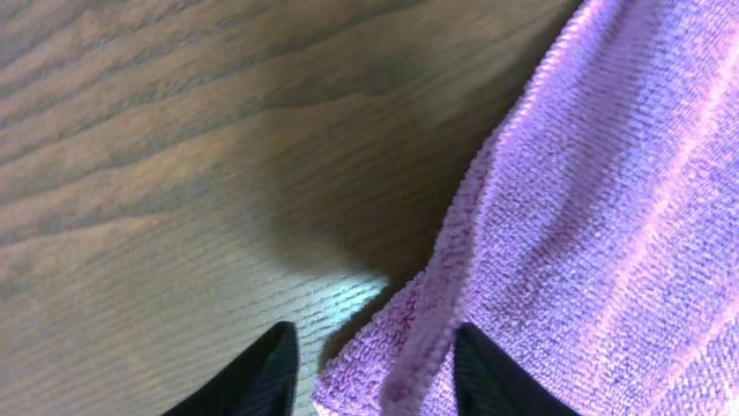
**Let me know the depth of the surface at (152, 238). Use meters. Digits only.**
0.134

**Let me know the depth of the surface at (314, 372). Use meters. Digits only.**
0.138

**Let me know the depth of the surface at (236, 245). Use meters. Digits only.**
0.132

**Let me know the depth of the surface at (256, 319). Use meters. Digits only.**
0.136

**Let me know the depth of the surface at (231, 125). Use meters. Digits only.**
0.125

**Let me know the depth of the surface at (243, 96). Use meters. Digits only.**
0.124

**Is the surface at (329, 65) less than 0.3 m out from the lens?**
Yes

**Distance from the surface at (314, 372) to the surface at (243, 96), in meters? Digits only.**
0.101

